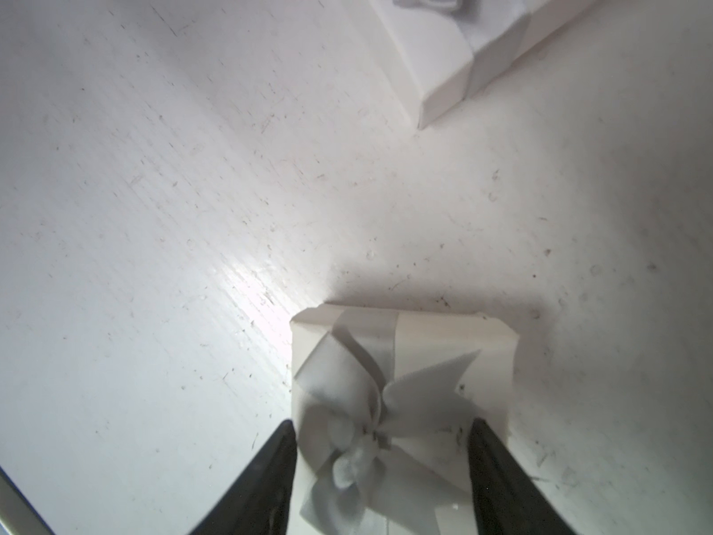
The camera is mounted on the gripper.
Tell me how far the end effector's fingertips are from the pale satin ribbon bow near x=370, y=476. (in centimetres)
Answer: around 1.1 cm
